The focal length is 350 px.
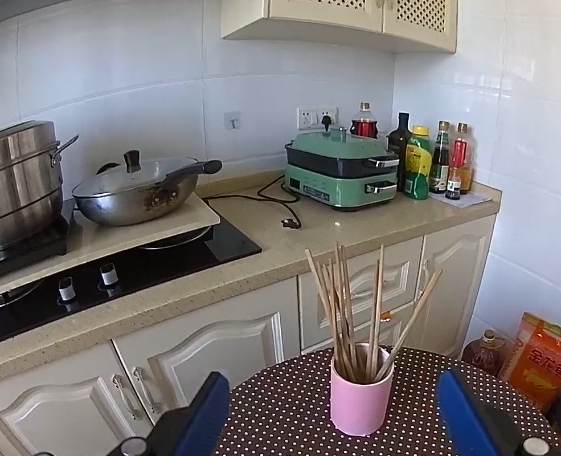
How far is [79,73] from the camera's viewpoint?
0.851 meters

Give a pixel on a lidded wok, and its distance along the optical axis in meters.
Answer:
(142, 192), 0.670 meters

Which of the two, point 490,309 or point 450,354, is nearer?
point 490,309

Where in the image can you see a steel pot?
(8, 183)

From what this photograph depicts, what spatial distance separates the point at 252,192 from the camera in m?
1.170

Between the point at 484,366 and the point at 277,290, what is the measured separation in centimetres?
90.5

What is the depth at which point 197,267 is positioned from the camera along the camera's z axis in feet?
2.315

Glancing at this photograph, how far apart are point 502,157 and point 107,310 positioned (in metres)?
1.218

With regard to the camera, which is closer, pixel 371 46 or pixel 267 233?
pixel 267 233

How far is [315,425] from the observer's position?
437 millimetres

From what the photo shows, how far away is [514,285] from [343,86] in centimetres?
98.5

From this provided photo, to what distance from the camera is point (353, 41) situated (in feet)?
3.693

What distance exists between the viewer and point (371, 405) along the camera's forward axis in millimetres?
386

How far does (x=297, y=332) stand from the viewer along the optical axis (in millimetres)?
791

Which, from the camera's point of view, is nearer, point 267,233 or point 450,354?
point 267,233

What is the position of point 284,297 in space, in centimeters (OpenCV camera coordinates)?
(0.8, 14.7, 73.8)

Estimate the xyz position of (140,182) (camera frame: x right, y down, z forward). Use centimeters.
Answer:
(-29.3, -10.2, 69.4)

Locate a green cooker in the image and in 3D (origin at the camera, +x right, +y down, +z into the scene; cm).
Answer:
(342,169), at (15.8, -15.6, 90.9)

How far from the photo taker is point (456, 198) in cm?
106.0

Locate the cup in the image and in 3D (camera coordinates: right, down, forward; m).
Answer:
(361,400), at (0.096, 0.209, 0.381)

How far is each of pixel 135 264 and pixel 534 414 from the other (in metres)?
0.825
